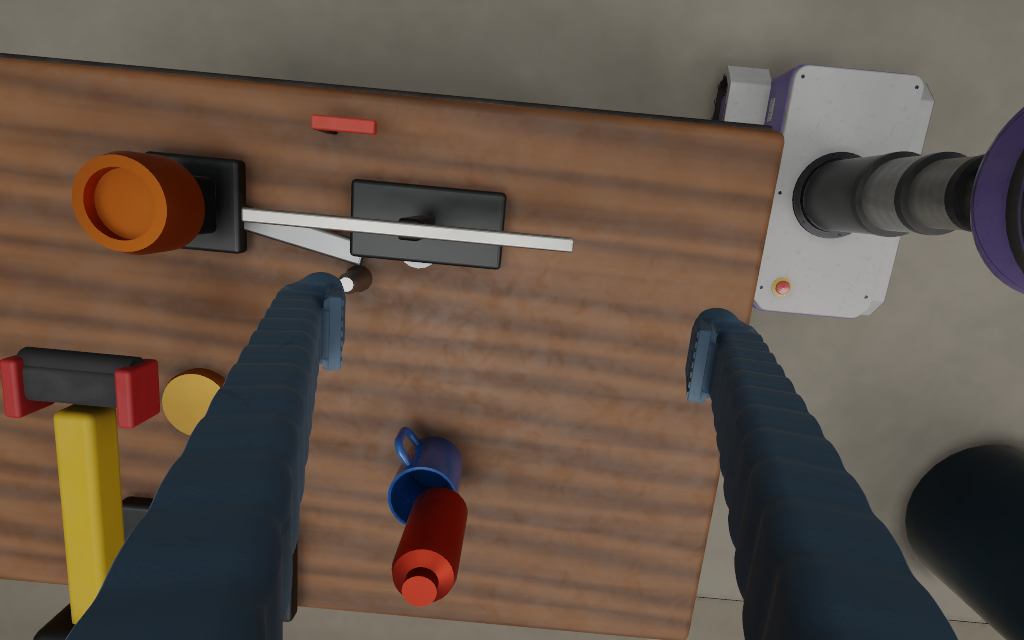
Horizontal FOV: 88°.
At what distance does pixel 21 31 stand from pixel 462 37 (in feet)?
3.874

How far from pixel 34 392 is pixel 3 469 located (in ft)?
1.410

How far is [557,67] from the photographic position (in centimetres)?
141.9

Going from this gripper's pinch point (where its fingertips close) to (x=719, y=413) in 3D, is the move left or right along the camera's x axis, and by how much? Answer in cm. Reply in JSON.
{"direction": "right", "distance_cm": 8.0}

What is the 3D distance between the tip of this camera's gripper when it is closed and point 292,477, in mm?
196

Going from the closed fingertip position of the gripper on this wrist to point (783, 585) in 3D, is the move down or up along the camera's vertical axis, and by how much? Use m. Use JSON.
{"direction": "down", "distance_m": 0.038}

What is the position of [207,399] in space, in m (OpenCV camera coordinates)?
(-0.427, 0.111, 0.746)

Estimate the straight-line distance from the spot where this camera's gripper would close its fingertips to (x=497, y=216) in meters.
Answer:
0.406

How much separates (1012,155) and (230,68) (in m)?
1.648

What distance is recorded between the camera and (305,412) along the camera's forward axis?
0.155m

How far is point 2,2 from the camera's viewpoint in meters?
1.408

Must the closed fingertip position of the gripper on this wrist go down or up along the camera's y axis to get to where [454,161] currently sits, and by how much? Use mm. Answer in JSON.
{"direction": "up", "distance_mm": 211}

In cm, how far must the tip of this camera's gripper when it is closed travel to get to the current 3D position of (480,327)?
43.4

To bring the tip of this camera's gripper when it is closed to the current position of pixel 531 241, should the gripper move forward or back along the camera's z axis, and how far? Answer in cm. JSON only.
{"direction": "forward", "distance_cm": 27.0}

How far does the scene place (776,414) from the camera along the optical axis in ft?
0.515

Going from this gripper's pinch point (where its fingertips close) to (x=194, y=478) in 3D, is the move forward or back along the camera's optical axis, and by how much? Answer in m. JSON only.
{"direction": "back", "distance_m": 0.207}

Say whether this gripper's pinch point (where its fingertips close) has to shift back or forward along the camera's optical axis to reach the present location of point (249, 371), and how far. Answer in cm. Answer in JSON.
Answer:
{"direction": "back", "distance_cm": 15.1}

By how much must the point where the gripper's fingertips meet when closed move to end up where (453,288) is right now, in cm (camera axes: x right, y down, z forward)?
(-8.3, -4.9, 42.0)

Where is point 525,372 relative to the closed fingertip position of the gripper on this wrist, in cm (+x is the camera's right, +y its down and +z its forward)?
(1.6, 6.8, 44.5)

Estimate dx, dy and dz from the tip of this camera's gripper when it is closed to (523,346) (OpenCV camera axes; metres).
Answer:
(0.013, 0.031, 0.436)
